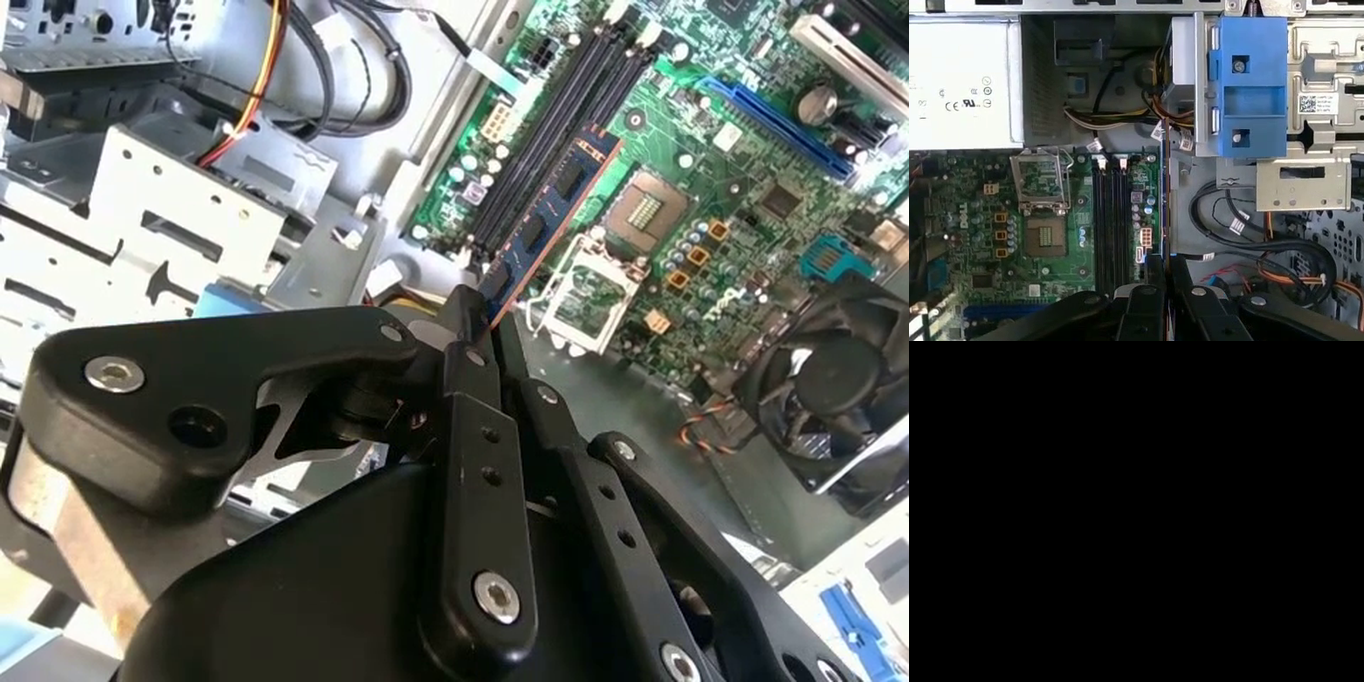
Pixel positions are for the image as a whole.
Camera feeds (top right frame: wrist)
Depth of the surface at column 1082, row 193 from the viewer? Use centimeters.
It's roughly 35.7cm from the lens.
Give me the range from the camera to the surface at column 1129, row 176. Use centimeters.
Approximately 35.5cm.
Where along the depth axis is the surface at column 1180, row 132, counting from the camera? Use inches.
It's roughly 13.7in from the lens.
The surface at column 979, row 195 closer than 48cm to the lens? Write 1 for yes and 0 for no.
1
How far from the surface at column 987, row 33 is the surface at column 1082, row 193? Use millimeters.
roughly 188mm
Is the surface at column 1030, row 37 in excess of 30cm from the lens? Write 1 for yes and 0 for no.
0
